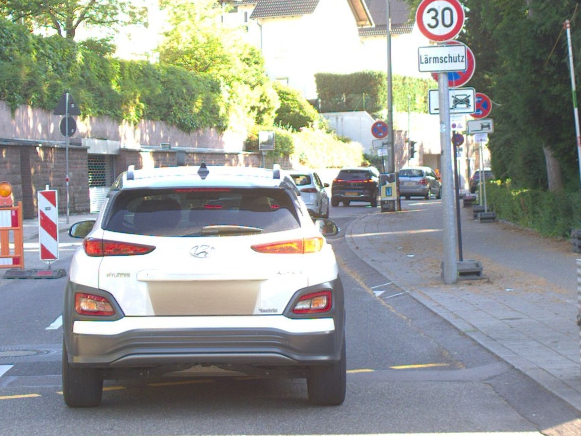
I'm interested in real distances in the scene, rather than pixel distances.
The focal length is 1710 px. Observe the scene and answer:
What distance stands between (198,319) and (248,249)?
503 millimetres

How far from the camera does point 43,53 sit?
183 ft

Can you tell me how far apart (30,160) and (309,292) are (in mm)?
41242

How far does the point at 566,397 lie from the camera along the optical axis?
1111cm

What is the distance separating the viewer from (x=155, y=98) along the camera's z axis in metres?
69.3

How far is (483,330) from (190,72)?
61.2m

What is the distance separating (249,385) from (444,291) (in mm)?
9727

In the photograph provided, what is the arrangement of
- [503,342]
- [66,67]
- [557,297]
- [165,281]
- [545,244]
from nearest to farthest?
1. [165,281]
2. [503,342]
3. [557,297]
4. [545,244]
5. [66,67]

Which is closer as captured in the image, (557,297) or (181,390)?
(181,390)

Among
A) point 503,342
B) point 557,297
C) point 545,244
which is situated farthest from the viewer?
point 545,244

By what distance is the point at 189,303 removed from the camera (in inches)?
395

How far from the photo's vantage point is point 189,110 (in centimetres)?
7427

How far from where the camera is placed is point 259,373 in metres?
10.1

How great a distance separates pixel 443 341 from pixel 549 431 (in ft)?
16.9

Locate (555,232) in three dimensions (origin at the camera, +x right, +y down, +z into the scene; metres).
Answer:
(4.72, 0.26, 30.49)

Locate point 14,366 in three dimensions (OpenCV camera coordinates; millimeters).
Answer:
(-2255, 1201, 13867)

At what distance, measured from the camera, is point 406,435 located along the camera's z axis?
1003 centimetres

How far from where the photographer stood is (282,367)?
10.1 m

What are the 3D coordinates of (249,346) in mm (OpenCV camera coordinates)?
(-241, 746, 10008)

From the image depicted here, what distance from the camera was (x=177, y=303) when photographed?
10016 millimetres

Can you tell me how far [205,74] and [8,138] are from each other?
2776cm

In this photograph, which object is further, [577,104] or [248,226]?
[577,104]

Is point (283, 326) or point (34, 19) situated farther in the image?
point (34, 19)
